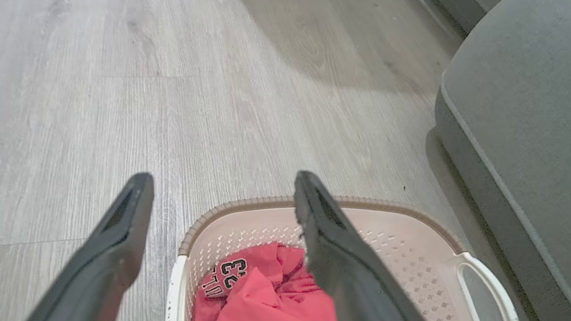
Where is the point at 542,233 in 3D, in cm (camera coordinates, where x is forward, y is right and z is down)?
(45.4, 29.5, 8.4)

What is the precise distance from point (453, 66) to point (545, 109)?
0.160m

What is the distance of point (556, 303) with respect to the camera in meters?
0.448

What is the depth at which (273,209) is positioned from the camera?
381 millimetres

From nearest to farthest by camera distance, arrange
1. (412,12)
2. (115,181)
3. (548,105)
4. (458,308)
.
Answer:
(458,308), (548,105), (115,181), (412,12)

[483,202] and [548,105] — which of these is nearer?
[548,105]

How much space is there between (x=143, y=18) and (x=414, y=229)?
2.131ft

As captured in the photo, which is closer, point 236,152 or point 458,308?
point 458,308

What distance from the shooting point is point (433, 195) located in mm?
620

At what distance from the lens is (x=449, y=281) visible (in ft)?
1.284

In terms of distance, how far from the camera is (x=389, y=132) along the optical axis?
67.7cm

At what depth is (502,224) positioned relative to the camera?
1.672ft

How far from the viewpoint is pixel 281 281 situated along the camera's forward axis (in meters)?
0.418

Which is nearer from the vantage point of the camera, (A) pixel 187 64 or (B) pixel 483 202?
(B) pixel 483 202

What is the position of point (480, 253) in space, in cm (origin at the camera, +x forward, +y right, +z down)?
(57.4, 28.4, 13.5)

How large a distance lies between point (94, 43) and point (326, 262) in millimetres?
714

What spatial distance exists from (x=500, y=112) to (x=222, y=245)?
0.393 m

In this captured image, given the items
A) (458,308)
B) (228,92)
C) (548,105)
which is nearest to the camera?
(458,308)

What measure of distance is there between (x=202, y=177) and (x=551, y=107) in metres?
0.448

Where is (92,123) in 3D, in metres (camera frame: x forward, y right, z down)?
(0.539, -0.316, -0.060)

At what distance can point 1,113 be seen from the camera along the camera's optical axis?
0.508 meters

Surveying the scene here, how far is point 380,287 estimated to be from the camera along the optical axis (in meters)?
0.073

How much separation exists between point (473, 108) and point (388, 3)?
1.710 feet
